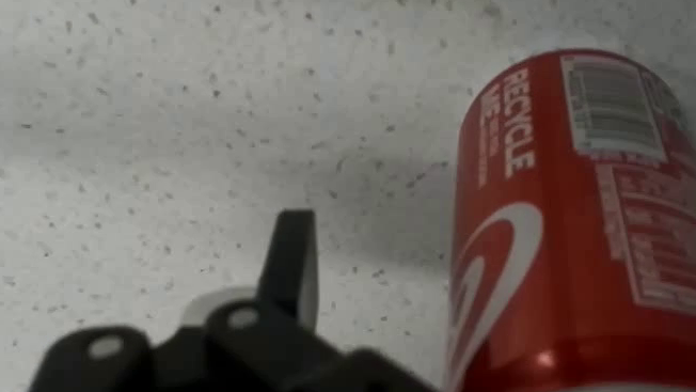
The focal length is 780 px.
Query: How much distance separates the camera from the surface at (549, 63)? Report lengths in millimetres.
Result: 176 millimetres
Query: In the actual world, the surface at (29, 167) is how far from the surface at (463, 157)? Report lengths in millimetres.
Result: 133 millimetres
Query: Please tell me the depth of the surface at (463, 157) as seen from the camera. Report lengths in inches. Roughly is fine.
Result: 7 inches
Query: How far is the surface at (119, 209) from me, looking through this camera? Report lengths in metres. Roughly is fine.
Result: 0.24 metres
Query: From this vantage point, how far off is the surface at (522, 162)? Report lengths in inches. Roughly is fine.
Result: 6 inches
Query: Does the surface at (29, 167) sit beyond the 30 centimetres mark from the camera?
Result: No
